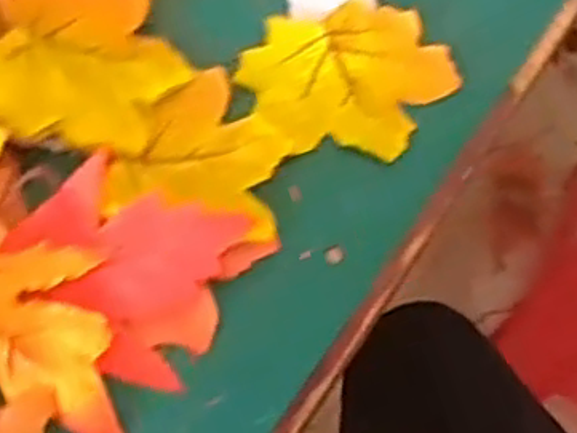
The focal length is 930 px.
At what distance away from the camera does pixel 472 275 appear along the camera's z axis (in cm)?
113.6

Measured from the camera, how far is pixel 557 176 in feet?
4.31

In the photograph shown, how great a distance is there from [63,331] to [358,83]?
0.569ft

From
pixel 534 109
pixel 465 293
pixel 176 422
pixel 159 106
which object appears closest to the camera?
pixel 176 422

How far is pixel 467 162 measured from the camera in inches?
16.22

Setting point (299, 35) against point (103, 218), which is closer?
point (103, 218)

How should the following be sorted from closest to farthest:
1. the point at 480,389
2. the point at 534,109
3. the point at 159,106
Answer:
the point at 159,106 → the point at 480,389 → the point at 534,109

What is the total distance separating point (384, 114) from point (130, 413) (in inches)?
6.74

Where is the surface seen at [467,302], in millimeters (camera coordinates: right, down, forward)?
(215, 104, 1118)

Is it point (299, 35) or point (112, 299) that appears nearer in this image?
point (112, 299)

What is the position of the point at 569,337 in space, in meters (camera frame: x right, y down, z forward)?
(0.291, 0.126, 0.960)

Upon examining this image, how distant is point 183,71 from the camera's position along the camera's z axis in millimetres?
416

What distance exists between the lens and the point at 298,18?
0.44m

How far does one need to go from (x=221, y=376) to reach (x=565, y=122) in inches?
42.40

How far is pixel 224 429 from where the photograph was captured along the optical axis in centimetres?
34.7

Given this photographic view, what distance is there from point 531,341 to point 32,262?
2.538 ft

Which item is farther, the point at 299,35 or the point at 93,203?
the point at 299,35

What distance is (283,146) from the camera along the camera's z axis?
1.311 feet

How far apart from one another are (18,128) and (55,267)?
0.06 metres

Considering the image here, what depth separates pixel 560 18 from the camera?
1.500 feet

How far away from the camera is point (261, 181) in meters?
0.39

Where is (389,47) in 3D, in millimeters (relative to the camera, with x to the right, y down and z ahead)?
(46, -78, 429)

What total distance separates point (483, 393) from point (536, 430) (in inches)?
1.73
